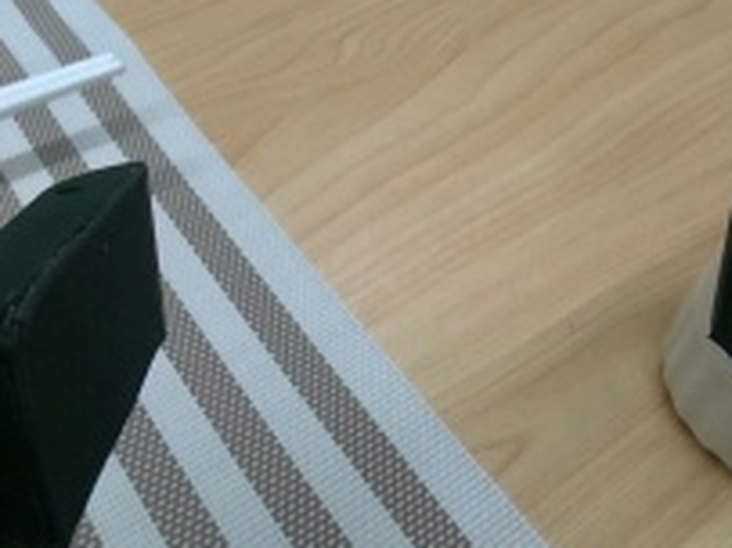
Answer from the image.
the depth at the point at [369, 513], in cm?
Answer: It's about 18.6 centimetres away.
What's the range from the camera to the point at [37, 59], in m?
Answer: 0.274 metres, roughly.
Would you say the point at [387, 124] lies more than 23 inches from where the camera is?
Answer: no
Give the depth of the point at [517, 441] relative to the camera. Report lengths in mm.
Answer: I'd estimate 201 millimetres.
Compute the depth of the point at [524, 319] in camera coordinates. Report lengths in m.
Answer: Roughly 0.224 metres.
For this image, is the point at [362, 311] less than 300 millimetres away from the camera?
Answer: yes
